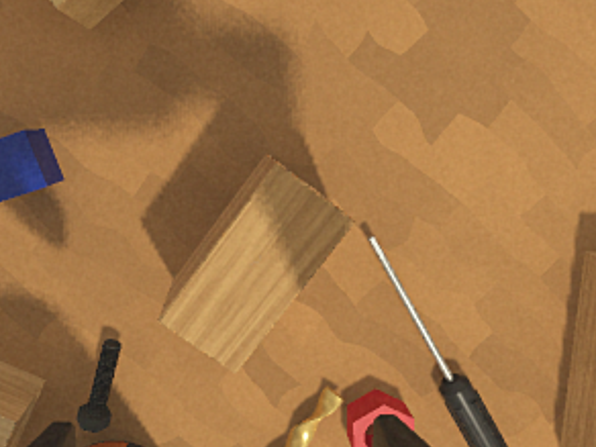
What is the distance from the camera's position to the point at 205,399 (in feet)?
0.734

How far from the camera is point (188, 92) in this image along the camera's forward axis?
197 mm

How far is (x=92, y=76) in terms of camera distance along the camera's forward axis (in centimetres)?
19.1

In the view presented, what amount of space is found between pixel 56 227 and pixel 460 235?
0.167 m

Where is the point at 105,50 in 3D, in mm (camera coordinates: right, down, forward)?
(-75, -67, 190)

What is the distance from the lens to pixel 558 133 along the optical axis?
22.0 cm

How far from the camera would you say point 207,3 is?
0.628 ft

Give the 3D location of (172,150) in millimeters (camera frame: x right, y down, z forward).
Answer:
(-51, -29, 201)

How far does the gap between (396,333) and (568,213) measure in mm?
86

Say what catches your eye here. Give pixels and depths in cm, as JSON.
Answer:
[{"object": "block", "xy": [252, 264], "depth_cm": 16.6}, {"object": "bolt", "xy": [101, 390], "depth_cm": 20.7}, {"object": "screwdriver", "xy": [464, 401], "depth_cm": 22.4}, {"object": "nut", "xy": [364, 415], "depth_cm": 22.0}]

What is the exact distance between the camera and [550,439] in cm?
24.9

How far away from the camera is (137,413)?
0.221 m

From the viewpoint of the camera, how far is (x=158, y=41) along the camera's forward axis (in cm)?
19.2
